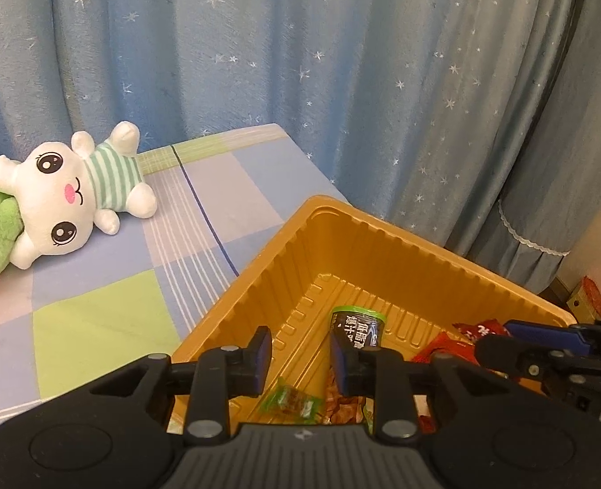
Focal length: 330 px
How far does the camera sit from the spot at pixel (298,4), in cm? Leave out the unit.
49.5

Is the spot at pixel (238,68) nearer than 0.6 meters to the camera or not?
Yes

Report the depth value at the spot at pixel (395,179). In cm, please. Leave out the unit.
77.8

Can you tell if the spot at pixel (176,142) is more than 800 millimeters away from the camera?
No

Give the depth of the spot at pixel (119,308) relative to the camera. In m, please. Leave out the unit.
0.272

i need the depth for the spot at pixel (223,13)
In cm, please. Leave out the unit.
40.1

